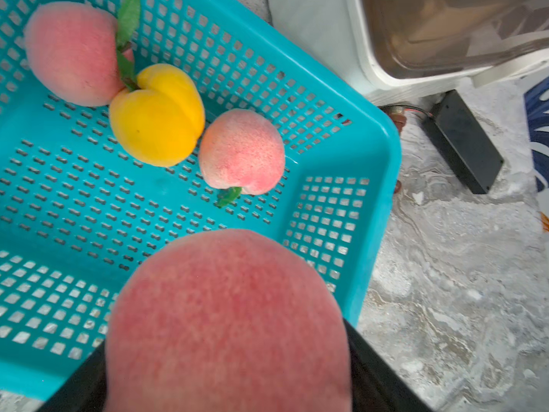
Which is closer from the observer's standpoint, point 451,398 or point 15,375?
point 15,375

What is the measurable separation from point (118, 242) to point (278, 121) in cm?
19.6

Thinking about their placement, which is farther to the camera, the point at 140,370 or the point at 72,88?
the point at 72,88

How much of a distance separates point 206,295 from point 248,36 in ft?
0.61

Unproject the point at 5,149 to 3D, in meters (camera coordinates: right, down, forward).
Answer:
(-0.233, -0.045, 0.186)

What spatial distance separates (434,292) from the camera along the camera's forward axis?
0.42 metres

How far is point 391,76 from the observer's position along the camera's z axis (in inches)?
7.88

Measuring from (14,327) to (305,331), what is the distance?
18.3 centimetres

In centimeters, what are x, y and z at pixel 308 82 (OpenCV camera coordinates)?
(2.6, -9.6, 21.3)

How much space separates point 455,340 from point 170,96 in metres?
0.51

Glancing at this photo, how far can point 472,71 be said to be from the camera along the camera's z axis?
24.7cm

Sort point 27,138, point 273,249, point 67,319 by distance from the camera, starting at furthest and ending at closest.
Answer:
point 27,138 > point 67,319 > point 273,249

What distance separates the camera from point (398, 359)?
0.39 m

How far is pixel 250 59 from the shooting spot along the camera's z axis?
20.5 cm

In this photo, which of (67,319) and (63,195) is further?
(63,195)

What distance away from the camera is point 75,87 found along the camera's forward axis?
167mm

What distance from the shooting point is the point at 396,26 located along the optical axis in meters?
0.18

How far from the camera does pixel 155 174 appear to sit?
9.57 inches

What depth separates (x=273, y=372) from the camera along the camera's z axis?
6.4 centimetres

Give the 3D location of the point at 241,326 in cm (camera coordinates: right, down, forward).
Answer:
(-0.9, 2.8, 6.5)

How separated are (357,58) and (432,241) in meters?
0.31

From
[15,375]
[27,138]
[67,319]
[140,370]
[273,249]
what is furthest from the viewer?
[27,138]

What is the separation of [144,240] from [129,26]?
0.579 feet
